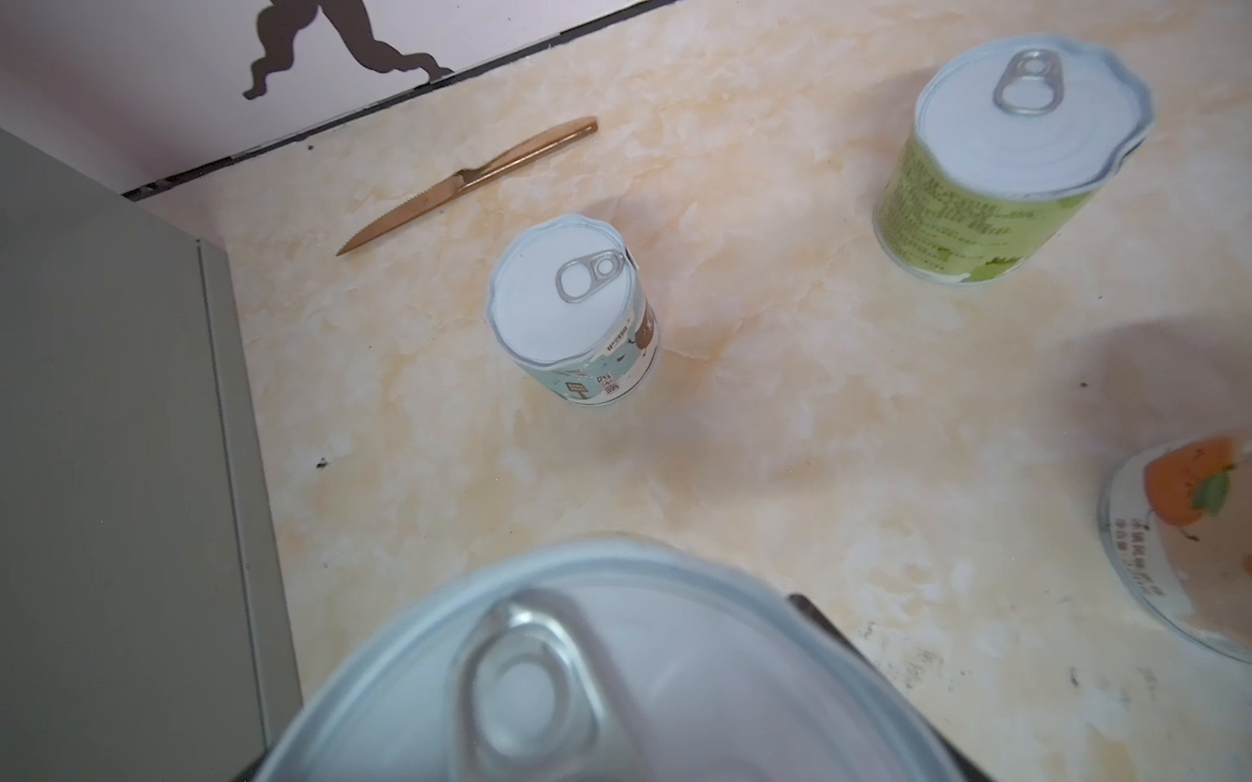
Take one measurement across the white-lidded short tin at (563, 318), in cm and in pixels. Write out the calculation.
Actual span ≈ 6.8 cm
Edges: (504, 348), (639, 281)
Apparent span = √((639 − 504)² + (348 − 281)²) = 151 px
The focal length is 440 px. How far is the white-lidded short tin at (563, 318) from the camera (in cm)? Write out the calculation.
Depth = focal length × actual span ÷ apparent span = 440 × 6.8 ÷ 151 = 19.8 cm
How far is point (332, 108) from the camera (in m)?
0.425
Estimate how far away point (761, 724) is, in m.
0.072
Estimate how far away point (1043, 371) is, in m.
0.195
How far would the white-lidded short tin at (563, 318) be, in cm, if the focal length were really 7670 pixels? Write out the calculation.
Depth = focal length × actual span ÷ apparent span = 7670 × 6.8 ÷ 151 = 345.4 cm
